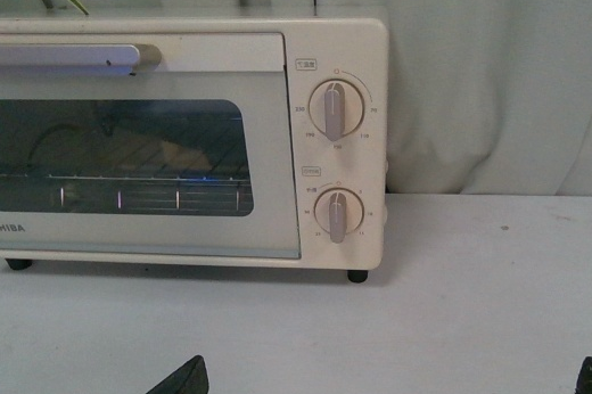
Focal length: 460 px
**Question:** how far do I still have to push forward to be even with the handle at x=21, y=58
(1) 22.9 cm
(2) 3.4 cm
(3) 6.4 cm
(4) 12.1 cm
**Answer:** (1)

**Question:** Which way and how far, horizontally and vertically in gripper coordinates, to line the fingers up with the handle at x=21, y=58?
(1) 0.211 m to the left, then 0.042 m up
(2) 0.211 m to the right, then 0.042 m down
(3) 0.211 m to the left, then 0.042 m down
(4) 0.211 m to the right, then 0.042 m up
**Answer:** (1)

